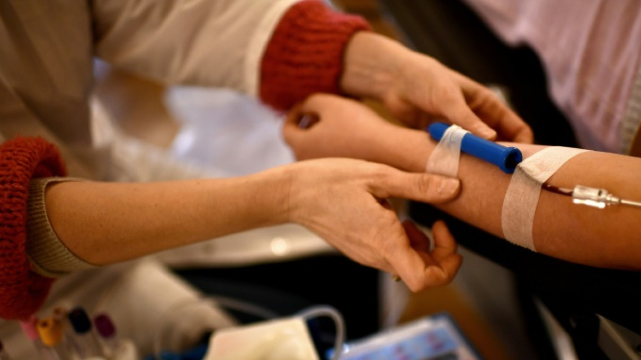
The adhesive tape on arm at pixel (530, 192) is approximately 22 mm in width.
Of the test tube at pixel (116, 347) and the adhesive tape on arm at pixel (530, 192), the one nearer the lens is the adhesive tape on arm.
